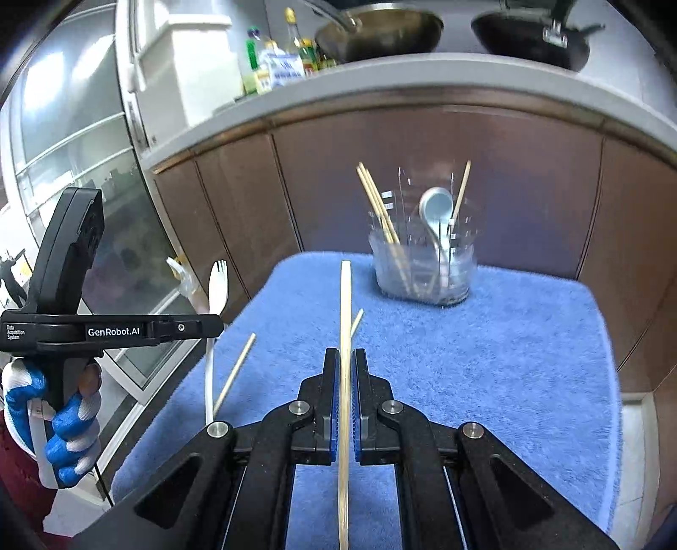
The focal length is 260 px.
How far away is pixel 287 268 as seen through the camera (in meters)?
0.504

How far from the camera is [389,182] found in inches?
15.22

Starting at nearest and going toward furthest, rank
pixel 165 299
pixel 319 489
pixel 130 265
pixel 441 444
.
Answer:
pixel 441 444 < pixel 319 489 < pixel 130 265 < pixel 165 299

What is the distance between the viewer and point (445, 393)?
0.248m

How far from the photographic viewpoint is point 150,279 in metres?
0.858

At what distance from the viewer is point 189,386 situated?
30.9cm

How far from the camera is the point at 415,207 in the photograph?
0.345m

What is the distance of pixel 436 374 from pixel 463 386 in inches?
1.34

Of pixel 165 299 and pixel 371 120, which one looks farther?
pixel 165 299

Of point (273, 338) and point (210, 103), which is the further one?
point (210, 103)

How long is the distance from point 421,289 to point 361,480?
251mm

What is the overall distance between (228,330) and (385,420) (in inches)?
14.77

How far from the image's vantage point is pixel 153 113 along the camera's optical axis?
44.3cm

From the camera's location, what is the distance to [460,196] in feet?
0.968

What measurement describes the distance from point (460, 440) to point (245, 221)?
606mm

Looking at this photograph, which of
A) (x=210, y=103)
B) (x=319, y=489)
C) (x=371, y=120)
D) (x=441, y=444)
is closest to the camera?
(x=441, y=444)

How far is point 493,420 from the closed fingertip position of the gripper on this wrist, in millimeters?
196

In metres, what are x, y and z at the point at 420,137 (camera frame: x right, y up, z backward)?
(0.109, 0.217, -0.319)

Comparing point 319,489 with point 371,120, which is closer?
point 319,489

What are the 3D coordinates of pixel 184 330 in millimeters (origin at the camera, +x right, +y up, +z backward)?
(-112, -29, -157)

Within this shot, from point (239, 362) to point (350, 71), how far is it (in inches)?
17.48

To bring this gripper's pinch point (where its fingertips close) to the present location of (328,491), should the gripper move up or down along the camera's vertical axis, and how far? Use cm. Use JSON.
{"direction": "down", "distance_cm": 15.2}

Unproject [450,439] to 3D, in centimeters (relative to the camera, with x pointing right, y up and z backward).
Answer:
(3.4, -4.8, -6.8)

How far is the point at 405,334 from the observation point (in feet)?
1.066

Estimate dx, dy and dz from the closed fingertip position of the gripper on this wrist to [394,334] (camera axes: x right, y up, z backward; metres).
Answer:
(0.063, -0.023, -0.199)

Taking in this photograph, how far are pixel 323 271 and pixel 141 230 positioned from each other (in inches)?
32.95

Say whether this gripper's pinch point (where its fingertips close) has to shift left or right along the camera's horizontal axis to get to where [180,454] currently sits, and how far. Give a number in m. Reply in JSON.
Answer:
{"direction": "left", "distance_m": 0.047}
